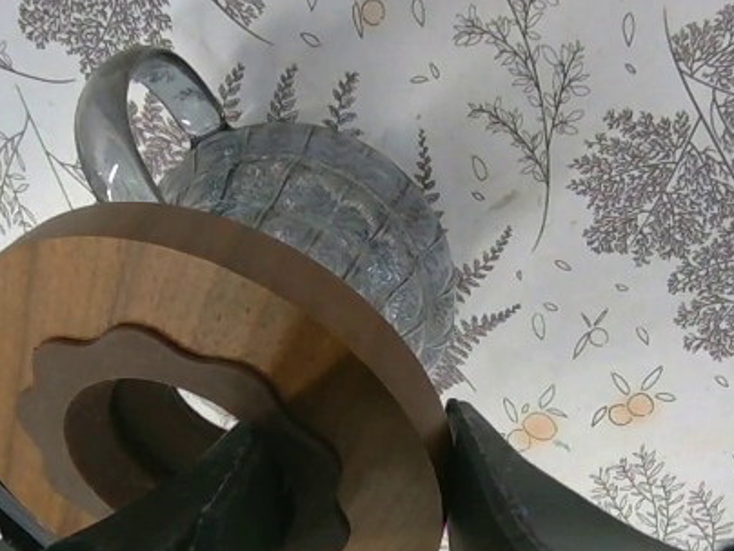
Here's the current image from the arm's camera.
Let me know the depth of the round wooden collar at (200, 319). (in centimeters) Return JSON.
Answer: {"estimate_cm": 11.0}
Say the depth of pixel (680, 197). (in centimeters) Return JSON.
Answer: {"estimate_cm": 22.8}
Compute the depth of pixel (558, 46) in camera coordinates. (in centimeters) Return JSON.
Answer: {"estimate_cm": 21.9}
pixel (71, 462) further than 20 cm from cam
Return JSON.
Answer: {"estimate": false}
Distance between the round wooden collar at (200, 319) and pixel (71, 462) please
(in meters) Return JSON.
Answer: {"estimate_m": 0.052}
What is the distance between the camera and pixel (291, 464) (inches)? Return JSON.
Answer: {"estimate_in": 4.8}
